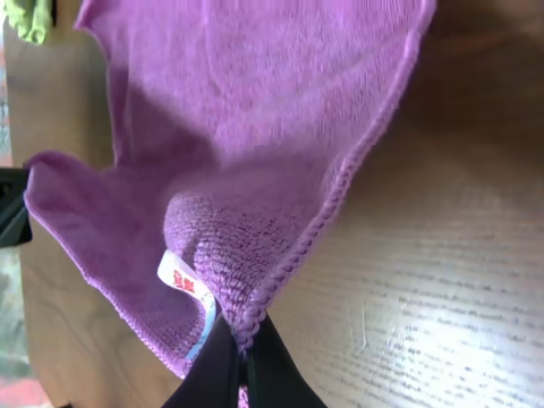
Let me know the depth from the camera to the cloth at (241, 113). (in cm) about 20.9 centimetres
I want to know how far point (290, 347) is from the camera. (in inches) about 7.9 inches
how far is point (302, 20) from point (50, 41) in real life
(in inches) about 19.1 inches
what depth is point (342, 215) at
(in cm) about 17.2 centimetres
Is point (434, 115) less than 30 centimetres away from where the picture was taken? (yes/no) yes
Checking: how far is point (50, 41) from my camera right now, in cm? about 49.6 centimetres
